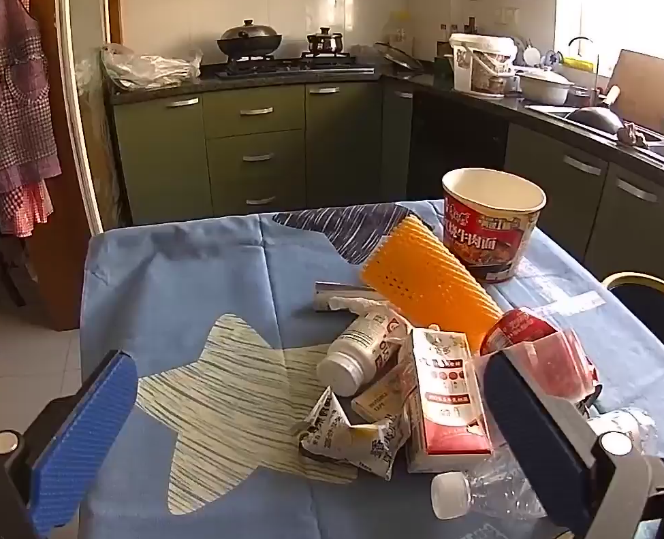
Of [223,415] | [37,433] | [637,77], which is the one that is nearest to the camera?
[37,433]

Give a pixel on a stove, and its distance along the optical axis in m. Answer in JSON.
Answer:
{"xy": [286, 66], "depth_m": 1.849}

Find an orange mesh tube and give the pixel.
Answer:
(429, 285)

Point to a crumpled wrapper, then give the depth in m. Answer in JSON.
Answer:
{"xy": [354, 437], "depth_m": 0.273}

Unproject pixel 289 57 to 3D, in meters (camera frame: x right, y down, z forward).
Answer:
(-0.227, -1.181, 2.118)

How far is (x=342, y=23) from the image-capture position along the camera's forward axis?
215.4 centimetres

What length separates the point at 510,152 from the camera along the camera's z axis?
1.208 m

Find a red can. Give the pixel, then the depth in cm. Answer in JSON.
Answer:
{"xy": [524, 328], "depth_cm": 33.4}

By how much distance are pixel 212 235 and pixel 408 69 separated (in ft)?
5.904

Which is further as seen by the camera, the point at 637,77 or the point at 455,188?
the point at 637,77

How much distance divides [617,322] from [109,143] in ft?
6.015

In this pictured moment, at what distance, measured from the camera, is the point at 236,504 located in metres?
0.258

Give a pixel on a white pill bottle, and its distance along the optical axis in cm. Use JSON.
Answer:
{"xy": [362, 350], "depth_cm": 33.9}

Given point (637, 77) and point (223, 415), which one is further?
point (637, 77)

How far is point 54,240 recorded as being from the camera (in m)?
1.208

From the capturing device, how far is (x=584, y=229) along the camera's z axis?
0.991 metres

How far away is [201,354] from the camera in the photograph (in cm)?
38.9

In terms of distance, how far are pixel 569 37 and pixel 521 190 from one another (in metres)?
1.519

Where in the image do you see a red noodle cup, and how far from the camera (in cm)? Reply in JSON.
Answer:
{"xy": [492, 226], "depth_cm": 44.7}

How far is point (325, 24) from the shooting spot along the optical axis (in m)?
2.130

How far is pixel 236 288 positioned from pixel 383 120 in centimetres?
170.3

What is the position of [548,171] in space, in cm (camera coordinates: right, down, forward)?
(63.3, -27.3, 107.6)

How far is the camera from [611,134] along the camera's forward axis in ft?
3.239
